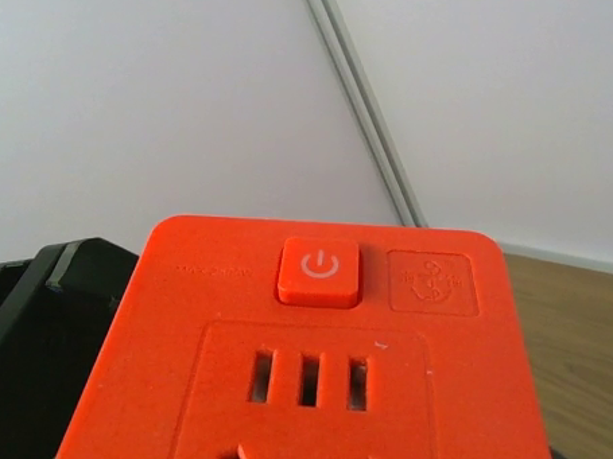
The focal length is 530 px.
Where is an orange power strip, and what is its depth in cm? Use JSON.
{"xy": [307, 415], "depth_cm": 6.4}
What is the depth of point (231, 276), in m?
0.08
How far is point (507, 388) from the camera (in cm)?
6.8
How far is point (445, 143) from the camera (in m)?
0.65
